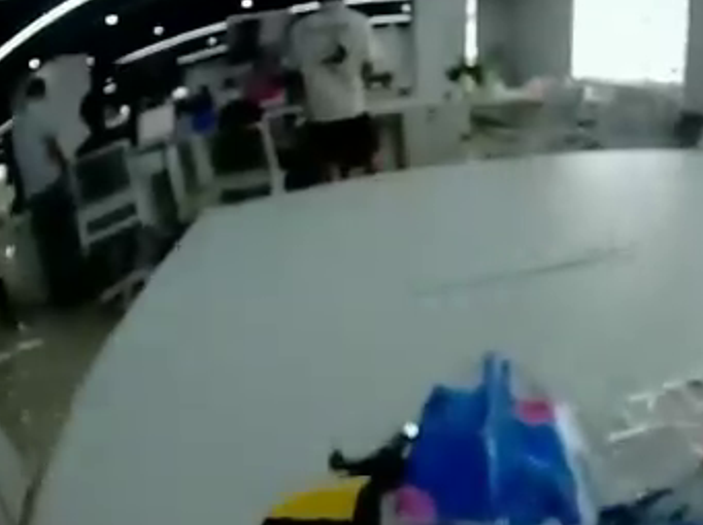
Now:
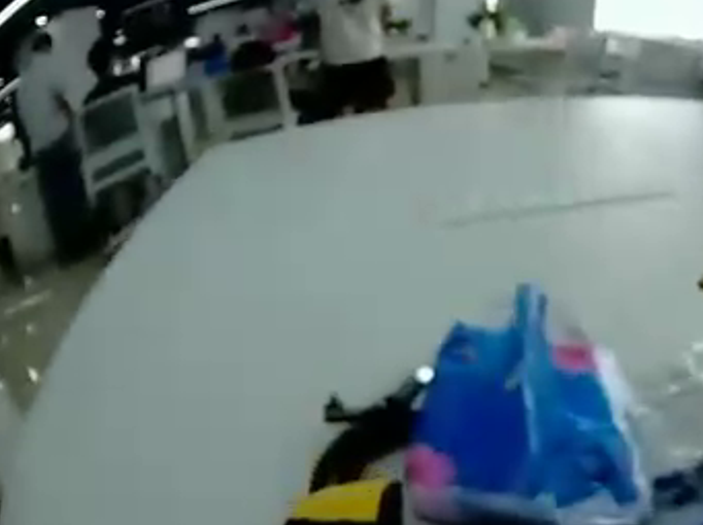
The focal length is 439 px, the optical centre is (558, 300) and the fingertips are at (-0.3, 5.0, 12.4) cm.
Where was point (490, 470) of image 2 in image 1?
[463, 503]
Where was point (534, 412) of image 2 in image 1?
[496, 459]
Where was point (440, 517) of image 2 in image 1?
out of view
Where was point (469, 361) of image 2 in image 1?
[446, 417]
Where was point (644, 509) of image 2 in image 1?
out of view
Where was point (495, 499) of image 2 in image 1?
out of view
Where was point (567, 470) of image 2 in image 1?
[524, 503]
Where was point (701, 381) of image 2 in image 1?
[637, 429]
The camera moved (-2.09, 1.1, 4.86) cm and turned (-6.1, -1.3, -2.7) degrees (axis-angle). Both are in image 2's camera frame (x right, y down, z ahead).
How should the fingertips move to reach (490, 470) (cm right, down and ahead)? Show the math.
Match in image 1: (463, 503)
Lens distortion: too large to triangulate
Depth ≈ 16.5 cm
Right of the camera ≈ -2.7 cm
Down from the camera ≈ 6.8 cm
From the fingertips = (right, down, depth) − fingertips = (-2.7, 6.8, 16.5) − (-0.3, 5.0, 12.4) = (-2.4, 1.8, 4.1) cm
If I closed now, would that point be between the fingertips? no
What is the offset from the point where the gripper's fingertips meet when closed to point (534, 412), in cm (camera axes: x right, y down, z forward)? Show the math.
Match in image 1: (496, 459)
Lens distortion: too large to triangulate
Depth ≈ 17.7 cm
Right of the camera = (x − centre x) × depth / focal length = (534 − 558) × 17.7 / 439 = -1.0 cm
Down from the camera = (y − centre y) × depth / focal length = (412 − 300) × 17.7 / 439 = 4.5 cm
From the fingertips = (right, down, depth) − fingertips = (-1.0, 4.5, 17.7) − (-0.3, 5.0, 12.4) = (-0.7, -0.5, 5.3) cm
If I closed now, would that point be between the fingertips? no
